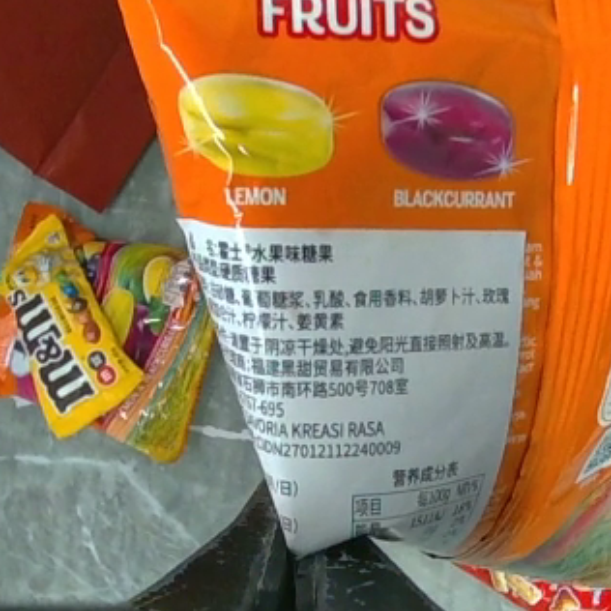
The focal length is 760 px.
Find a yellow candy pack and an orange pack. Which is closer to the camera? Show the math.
Yellow candy pack: pixel (86, 376), depth: about 45.1 cm
Orange pack: pixel (499, 169), depth: about 8.9 cm
Comparison: 8.9 < 45.1
Closer to the camera: orange pack
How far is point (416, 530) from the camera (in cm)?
10.8
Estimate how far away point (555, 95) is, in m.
0.090
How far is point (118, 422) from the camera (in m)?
0.462
